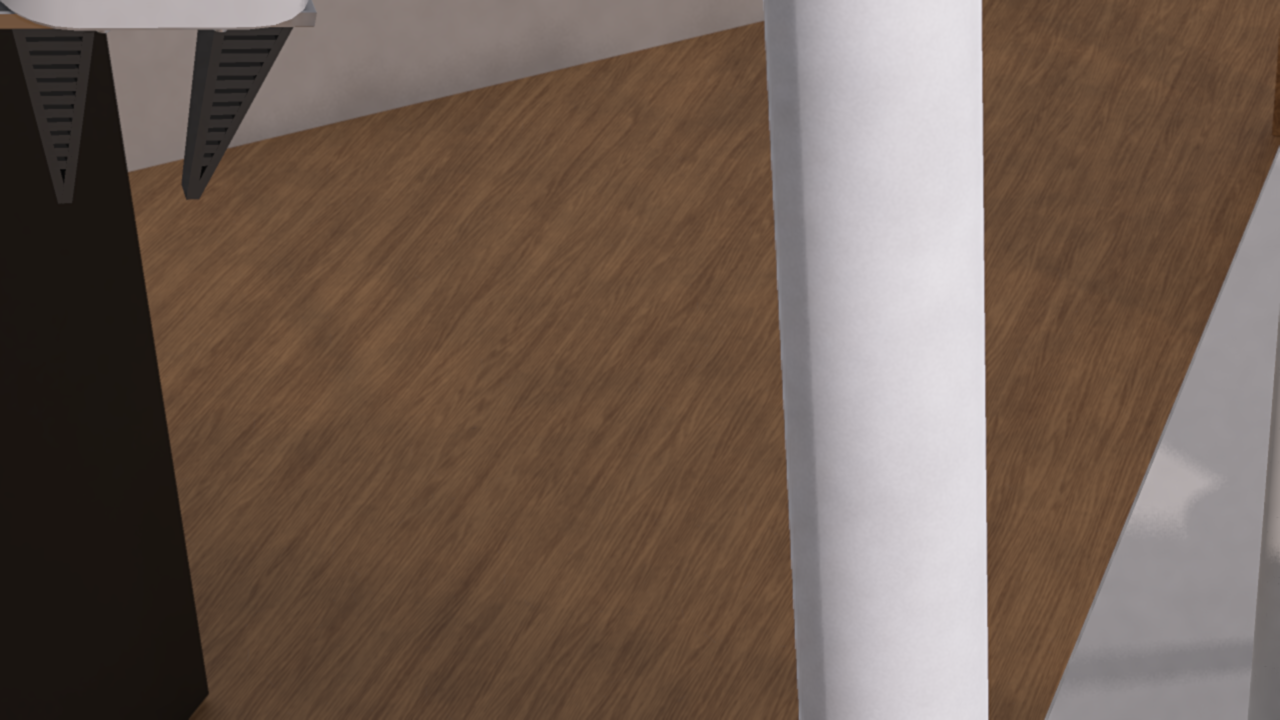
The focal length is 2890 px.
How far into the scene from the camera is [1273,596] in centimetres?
114.1

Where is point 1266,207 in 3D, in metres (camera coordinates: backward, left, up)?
(-1.630, -0.354, 0.086)

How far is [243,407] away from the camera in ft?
10.539

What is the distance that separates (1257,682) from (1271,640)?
0.94 inches

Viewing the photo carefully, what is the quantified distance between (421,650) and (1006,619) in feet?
1.870

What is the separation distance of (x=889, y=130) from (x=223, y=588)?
2353mm

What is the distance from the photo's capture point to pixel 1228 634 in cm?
129.1

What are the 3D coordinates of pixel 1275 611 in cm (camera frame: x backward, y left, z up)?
(-114.4, -25.2, -10.0)

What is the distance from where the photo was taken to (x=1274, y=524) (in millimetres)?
1125

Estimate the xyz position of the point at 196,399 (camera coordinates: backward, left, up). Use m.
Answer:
(-3.232, 0.497, -0.044)

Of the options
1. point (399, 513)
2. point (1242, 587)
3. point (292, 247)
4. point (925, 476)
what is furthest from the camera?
point (292, 247)

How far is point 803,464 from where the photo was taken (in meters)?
0.684

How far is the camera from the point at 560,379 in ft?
10.603

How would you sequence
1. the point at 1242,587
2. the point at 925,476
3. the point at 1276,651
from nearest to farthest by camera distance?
1. the point at 925,476
2. the point at 1276,651
3. the point at 1242,587

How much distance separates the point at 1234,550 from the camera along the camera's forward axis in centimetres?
134.6

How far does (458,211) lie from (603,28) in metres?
0.466

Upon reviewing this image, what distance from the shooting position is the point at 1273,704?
45.95 inches

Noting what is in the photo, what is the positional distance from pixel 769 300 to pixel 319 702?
0.861 m

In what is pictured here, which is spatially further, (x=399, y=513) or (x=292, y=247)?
(x=292, y=247)

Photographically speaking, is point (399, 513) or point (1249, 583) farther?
point (399, 513)

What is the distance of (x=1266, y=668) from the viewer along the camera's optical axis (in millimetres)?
1160

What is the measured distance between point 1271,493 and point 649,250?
7.796ft

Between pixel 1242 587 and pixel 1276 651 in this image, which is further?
pixel 1242 587
